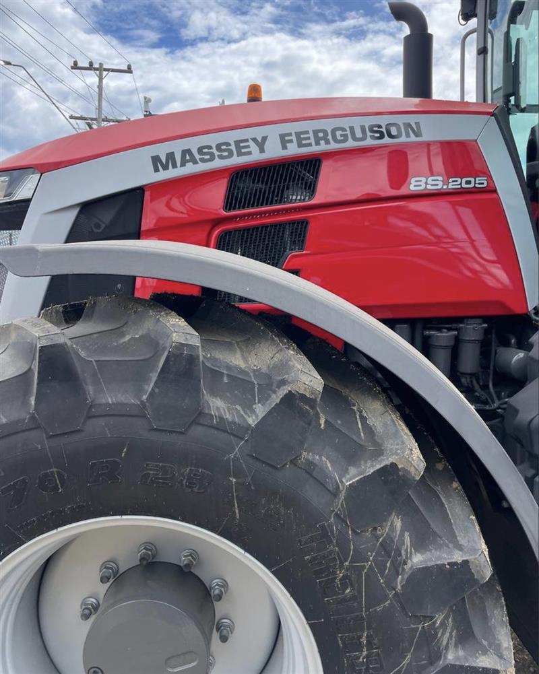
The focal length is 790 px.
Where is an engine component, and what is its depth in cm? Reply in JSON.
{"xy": [470, 346], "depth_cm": 222.0}
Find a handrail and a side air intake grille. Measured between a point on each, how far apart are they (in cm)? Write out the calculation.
Handrail: at (464, 60), depth ≈ 280.5 cm
Side air intake grille: at (261, 248), depth ≈ 215.5 cm
Difference in the image plane ≈ 102.4 cm
Depth difference = 280.5 - 215.5 = 65.0 cm
Total distance = √(difference in the image plane² + depth difference²) = √(102.4² + 65.0²) = 121.3 cm
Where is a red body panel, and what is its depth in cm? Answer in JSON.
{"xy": [371, 230], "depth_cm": 211.7}
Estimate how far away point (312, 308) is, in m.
1.764
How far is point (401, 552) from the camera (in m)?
1.776
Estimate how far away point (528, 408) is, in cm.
199.2
